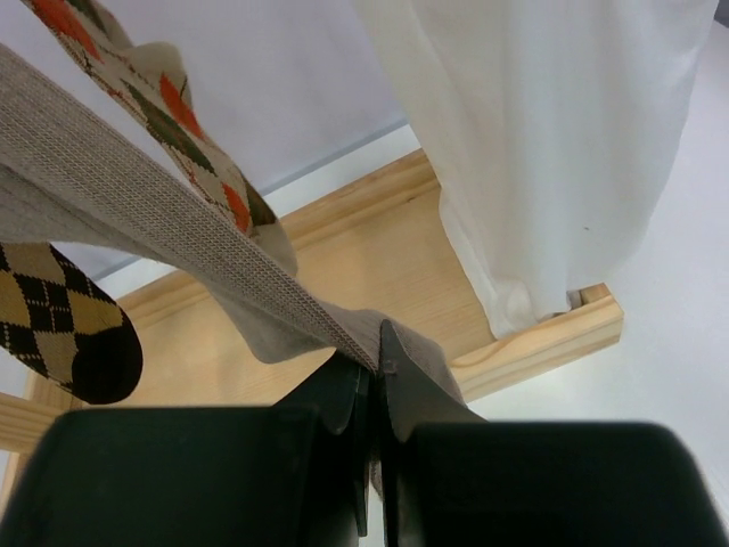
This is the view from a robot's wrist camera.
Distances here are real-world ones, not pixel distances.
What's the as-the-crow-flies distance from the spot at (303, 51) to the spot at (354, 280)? about 26.3 cm
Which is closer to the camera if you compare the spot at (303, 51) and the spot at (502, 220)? the spot at (502, 220)
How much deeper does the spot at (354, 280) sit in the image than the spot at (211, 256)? about 35.5 cm
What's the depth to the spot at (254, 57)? about 48.2 cm
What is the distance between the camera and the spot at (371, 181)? about 44.9 cm
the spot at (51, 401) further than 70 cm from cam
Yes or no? no
